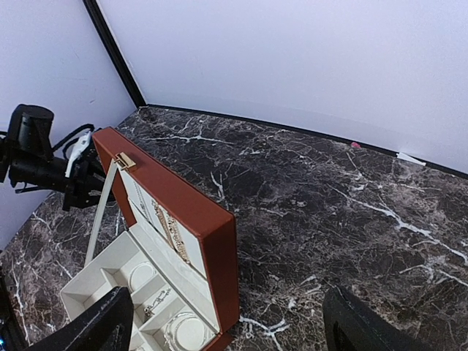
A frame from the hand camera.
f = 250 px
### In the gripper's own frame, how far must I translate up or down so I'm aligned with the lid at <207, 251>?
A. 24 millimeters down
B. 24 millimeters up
A

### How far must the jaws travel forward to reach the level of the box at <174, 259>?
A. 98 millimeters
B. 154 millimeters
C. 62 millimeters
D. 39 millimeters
B

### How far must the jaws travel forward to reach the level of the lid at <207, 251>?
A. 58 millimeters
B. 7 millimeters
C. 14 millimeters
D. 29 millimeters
A

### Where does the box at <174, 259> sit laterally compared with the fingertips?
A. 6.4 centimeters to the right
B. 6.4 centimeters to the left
B

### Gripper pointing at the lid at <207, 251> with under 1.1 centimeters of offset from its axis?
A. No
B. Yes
A

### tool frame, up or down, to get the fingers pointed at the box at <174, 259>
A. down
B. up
A

